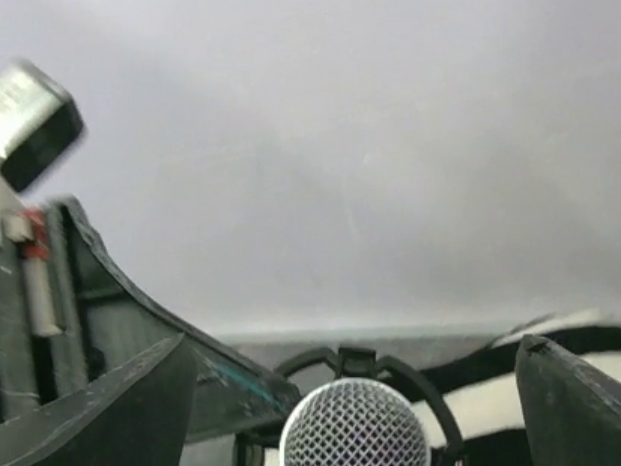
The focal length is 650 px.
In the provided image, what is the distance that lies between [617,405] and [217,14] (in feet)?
1.767

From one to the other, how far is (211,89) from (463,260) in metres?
0.291

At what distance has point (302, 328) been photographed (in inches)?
30.09

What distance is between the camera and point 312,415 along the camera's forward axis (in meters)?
0.222

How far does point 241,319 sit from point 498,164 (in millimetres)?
395

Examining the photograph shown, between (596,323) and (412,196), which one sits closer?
(596,323)

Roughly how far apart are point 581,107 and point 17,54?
1.789ft

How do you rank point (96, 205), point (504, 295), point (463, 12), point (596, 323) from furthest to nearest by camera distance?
point (96, 205), point (504, 295), point (596, 323), point (463, 12)

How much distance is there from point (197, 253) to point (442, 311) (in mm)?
294

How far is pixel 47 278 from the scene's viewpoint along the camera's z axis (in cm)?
24.3

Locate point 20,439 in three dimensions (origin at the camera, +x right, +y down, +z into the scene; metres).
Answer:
(-0.039, 0.028, 0.090)

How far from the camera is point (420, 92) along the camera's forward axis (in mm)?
544

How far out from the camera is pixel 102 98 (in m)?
0.681

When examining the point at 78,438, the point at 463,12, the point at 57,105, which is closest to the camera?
the point at 78,438

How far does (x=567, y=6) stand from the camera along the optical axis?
1.504ft

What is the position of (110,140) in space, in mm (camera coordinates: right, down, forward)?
(-210, -97, 715)

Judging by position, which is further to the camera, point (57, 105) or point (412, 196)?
point (412, 196)

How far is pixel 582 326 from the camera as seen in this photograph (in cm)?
53.2

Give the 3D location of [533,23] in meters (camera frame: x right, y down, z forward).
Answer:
(0.164, -0.153, 0.475)

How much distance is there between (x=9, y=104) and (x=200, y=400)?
0.134m

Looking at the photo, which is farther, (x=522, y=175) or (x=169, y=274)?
(x=169, y=274)

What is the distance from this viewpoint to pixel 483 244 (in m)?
0.608

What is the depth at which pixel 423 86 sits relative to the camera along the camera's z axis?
0.538m
